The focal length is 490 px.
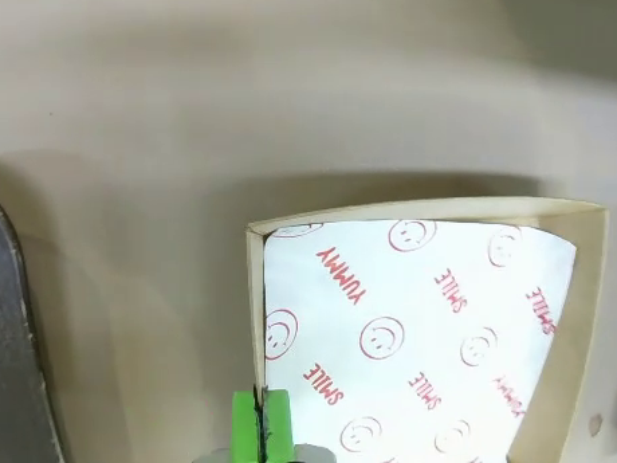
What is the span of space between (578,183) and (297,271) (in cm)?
13.0

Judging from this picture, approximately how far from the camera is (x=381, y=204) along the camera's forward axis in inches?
6.20

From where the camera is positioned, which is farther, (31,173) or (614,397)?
(614,397)

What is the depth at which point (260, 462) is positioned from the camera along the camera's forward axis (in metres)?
0.112

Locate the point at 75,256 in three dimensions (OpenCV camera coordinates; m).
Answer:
(-0.086, 0.008, 0.165)

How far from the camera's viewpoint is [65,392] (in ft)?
0.572

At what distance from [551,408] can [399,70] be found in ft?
0.514

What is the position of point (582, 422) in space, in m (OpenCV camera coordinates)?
(0.148, 0.097, 0.216)

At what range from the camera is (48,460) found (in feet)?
0.575

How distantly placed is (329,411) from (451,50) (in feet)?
0.481

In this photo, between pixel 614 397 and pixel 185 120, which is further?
pixel 614 397

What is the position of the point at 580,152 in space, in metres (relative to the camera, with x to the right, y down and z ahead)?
(0.118, -0.036, 0.187)

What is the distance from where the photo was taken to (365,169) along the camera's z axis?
0.575 feet

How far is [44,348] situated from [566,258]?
0.216 m

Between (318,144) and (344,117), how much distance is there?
0.044 ft

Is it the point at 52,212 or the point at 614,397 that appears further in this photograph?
the point at 614,397

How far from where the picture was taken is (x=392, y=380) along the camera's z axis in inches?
7.22

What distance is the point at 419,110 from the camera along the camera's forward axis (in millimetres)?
174

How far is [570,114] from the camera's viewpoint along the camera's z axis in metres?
0.183

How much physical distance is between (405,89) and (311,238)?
66 mm

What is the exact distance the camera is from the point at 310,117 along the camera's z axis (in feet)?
0.555
